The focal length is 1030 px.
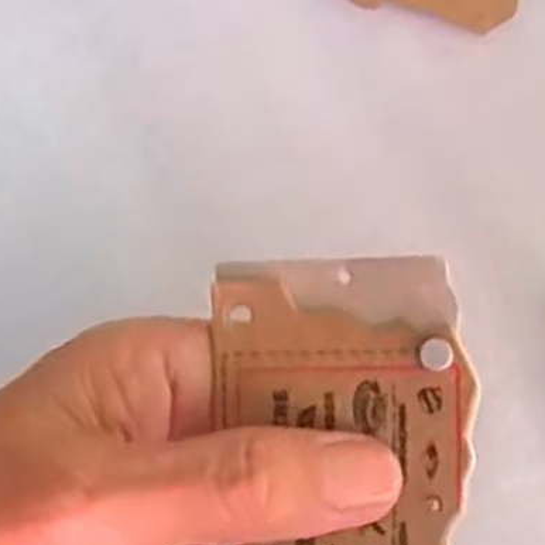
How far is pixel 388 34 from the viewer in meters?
0.341

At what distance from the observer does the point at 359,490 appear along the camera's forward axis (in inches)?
8.10

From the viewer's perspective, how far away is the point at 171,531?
19.6 centimetres

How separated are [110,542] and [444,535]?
0.217 ft

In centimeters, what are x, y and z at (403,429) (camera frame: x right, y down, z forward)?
(2.7, 3.3, 21.5)

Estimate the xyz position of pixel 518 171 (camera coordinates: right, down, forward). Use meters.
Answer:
(0.078, -0.032, 0.322)

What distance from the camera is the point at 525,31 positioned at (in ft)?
1.117

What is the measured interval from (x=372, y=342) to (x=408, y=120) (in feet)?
0.433

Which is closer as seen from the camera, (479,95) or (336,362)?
(336,362)

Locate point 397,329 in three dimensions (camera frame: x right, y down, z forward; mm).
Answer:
(27, 12, 218)

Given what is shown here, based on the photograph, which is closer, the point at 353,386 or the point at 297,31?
the point at 353,386

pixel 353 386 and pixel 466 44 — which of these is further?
pixel 466 44

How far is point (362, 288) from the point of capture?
221 millimetres

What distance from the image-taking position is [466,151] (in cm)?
32.7

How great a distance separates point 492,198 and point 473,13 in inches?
2.70

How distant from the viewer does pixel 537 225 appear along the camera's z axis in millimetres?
312

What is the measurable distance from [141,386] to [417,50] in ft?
0.568

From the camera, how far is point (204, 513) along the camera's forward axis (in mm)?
195

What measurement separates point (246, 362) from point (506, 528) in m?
0.096

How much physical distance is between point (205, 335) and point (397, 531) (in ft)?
0.192

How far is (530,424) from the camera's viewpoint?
0.284 metres
